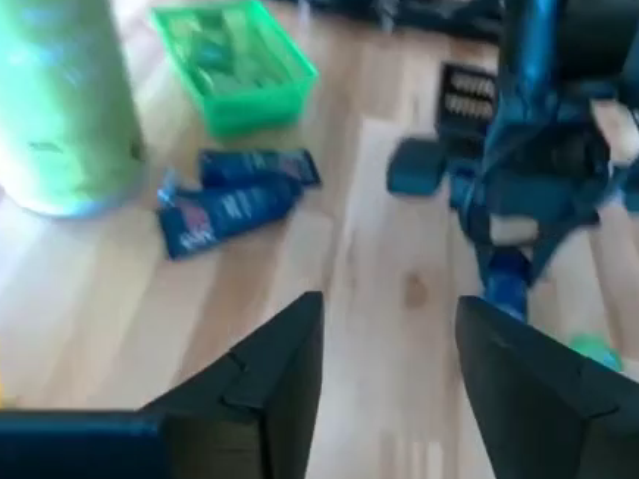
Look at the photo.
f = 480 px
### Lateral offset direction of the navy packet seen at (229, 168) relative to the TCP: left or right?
Left

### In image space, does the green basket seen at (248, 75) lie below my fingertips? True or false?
False

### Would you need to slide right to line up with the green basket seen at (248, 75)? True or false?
False

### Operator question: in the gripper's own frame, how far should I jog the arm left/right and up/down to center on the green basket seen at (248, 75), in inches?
4.1 in left / 1.9 in up

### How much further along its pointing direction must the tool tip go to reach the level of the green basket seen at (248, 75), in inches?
About 14.9 in

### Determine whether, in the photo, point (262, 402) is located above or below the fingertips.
Below

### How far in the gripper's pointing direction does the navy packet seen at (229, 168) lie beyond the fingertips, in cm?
About 29.3 cm

